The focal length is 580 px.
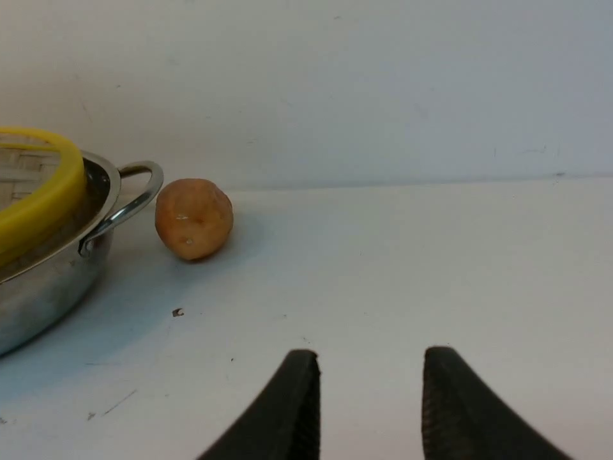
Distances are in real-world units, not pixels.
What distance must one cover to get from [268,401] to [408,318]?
0.314 meters

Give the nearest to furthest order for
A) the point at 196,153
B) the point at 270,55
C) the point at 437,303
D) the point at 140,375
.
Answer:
1. the point at 140,375
2. the point at 437,303
3. the point at 270,55
4. the point at 196,153

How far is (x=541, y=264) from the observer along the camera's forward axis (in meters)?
0.433

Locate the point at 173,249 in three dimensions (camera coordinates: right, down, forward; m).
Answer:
(-0.106, 0.016, 0.475)

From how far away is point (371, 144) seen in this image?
56.9 cm

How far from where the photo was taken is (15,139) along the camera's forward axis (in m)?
0.489

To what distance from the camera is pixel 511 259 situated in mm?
443

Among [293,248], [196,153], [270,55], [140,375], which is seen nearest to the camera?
[140,375]

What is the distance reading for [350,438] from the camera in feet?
1.029

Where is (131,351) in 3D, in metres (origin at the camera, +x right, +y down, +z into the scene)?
(-0.118, 0.083, 0.405)

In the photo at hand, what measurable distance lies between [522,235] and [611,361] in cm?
15.5

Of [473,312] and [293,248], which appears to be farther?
[293,248]

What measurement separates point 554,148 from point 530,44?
0.104 m

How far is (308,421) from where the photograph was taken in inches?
3.76

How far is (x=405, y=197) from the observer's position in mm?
555

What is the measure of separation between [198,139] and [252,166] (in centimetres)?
5.9

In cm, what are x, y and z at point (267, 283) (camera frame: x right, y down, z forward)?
(-3.0, 4.2, 45.4)

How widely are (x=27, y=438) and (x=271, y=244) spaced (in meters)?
0.234

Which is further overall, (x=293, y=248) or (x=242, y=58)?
(x=242, y=58)

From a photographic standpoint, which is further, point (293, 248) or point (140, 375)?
point (293, 248)

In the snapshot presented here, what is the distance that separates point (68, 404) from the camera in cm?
36.8

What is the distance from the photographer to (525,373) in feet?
1.106

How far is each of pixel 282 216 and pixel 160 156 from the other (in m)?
0.153
